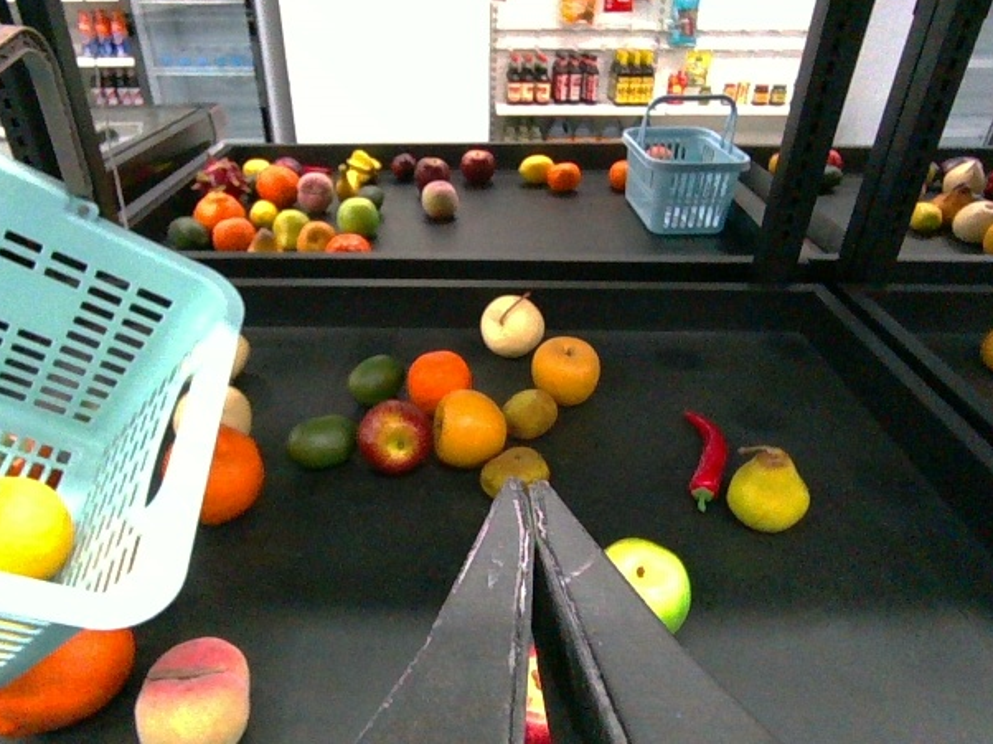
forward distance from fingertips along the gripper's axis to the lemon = 22.8 cm
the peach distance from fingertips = 43.8 cm
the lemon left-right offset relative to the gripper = left by 30.3 cm
